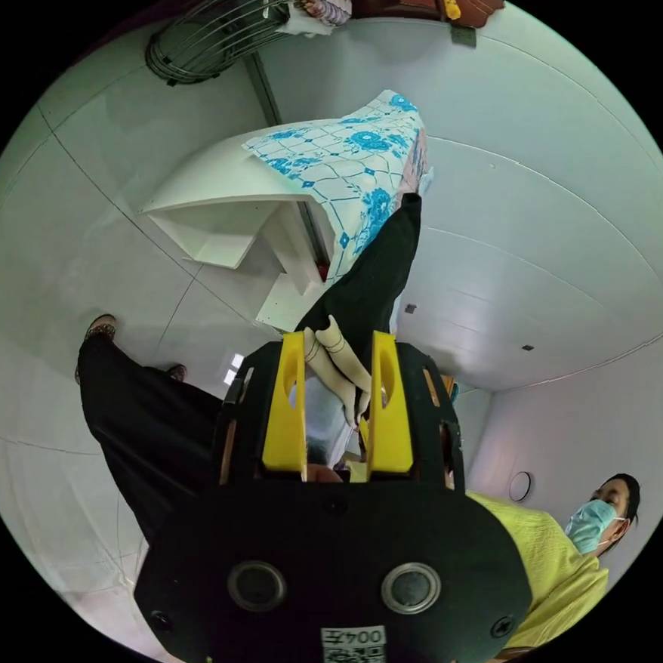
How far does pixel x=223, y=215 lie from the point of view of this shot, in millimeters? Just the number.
931
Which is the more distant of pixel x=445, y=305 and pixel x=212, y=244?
pixel x=445, y=305
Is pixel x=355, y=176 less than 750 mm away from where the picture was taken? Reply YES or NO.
YES.
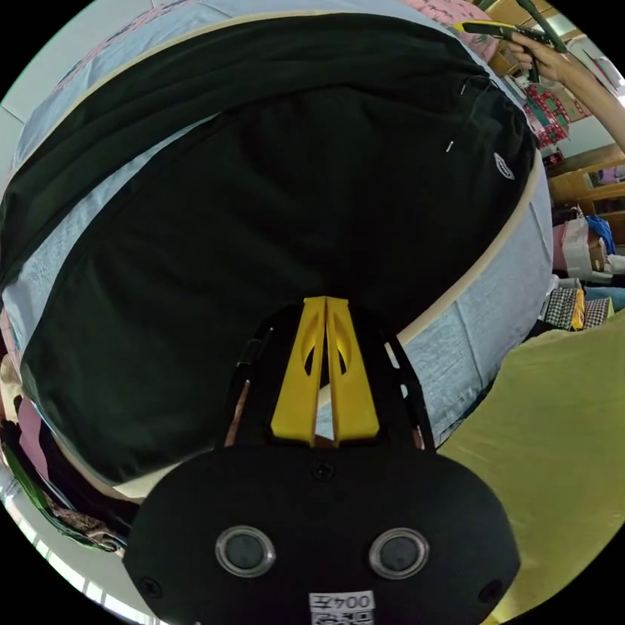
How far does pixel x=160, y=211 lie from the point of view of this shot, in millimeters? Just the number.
191
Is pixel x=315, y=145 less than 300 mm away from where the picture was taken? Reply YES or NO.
YES.
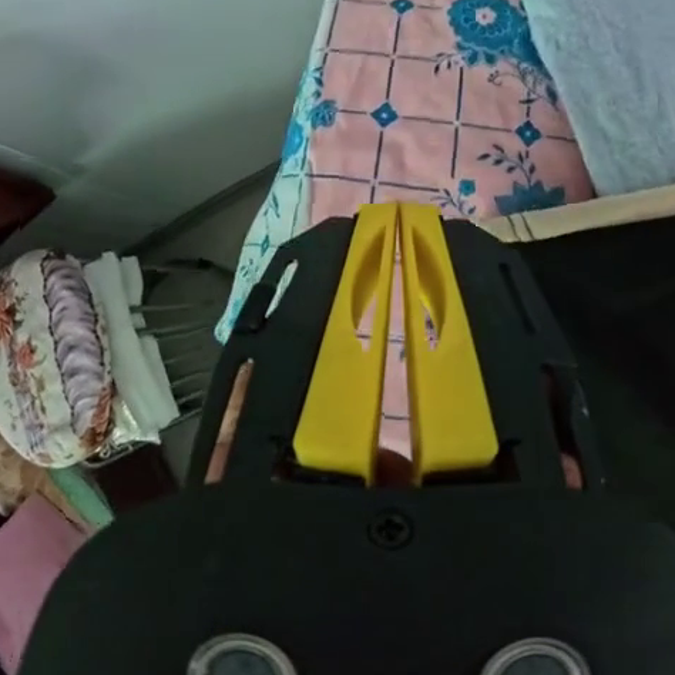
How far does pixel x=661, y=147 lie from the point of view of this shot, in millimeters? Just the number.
191
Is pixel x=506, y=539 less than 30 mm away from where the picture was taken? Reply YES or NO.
NO.
